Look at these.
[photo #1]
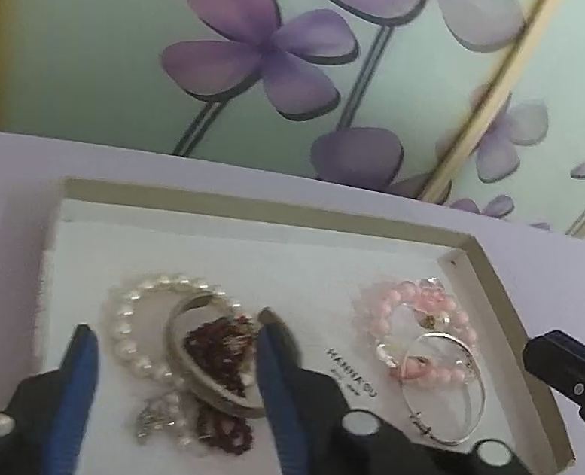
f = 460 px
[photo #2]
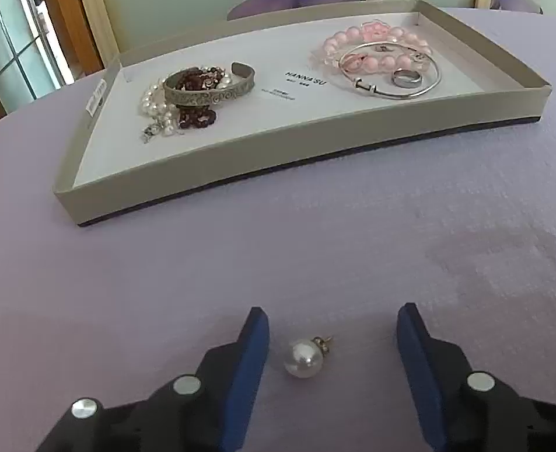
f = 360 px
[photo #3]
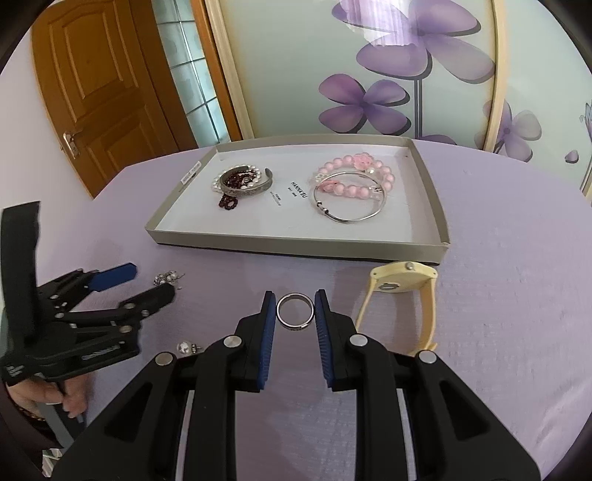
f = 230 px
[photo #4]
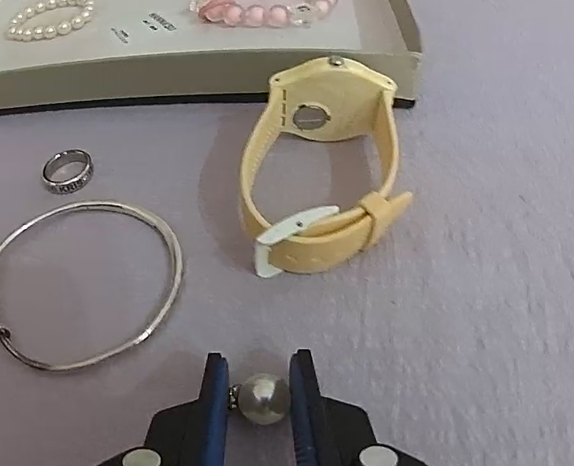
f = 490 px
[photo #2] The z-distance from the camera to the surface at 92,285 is 155 millimeters.
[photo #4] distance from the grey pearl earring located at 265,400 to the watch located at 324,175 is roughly 93 millimeters
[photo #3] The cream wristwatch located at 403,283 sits 139 millimeters from the camera.
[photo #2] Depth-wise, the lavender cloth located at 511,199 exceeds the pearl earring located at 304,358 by 36 millimeters.
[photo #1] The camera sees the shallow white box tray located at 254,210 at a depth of 265 millimeters.
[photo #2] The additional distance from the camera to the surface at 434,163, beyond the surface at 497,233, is 33 millimeters.
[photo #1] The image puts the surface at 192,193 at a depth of 245 millimeters.
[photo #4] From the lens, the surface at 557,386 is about 126 millimeters away.
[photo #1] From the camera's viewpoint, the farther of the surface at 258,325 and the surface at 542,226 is the surface at 542,226.
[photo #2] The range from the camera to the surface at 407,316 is 105 millimeters.
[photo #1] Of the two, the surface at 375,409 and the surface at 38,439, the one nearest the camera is the surface at 38,439.
